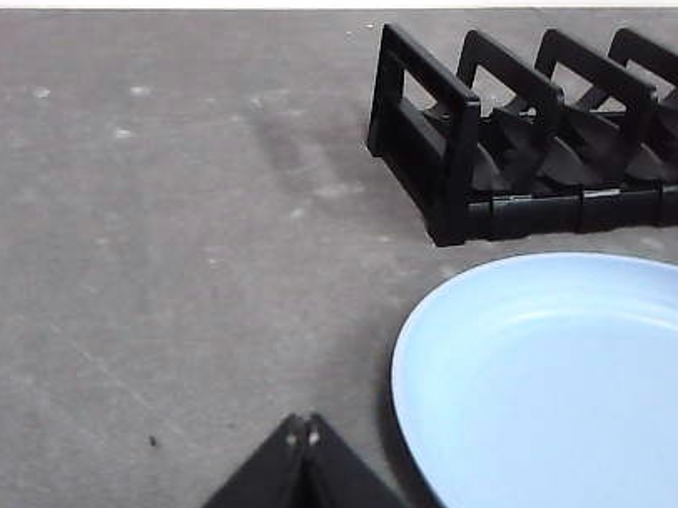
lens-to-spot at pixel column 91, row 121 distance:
18.7 inches.
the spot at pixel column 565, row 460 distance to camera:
10.8 inches.
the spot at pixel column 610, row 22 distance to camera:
30.5 inches.
